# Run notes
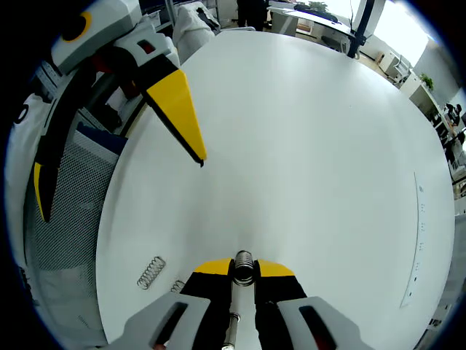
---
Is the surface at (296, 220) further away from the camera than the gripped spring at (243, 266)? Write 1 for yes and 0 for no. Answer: 1
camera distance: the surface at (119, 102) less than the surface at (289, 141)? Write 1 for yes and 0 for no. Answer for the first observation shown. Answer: 0
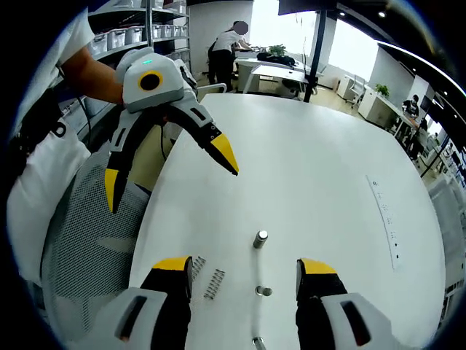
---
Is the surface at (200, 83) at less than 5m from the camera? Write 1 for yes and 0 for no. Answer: 1
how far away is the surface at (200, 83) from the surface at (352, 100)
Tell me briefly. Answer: Approximately 3.983m.
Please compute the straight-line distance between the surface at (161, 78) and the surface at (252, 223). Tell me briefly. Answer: Around 0.258m, point to point.
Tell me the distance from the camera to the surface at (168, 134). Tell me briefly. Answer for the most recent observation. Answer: Maybe 0.896m.
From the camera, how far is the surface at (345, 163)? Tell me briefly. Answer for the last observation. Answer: Roughly 0.382m.
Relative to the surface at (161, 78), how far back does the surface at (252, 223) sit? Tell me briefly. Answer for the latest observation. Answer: Close to 0.148m.
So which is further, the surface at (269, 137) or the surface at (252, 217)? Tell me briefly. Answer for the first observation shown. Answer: My answer is the surface at (269, 137).
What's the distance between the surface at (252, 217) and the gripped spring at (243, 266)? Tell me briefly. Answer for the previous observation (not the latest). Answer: roughly 0.072m
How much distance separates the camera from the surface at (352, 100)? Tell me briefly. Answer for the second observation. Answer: Maybe 2.914m.
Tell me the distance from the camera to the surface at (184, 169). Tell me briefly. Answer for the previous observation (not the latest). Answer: Depth: 0.183m.
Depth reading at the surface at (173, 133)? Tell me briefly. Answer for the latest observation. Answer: About 0.887m.
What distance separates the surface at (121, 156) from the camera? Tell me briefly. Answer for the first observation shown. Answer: 0.194m or so.
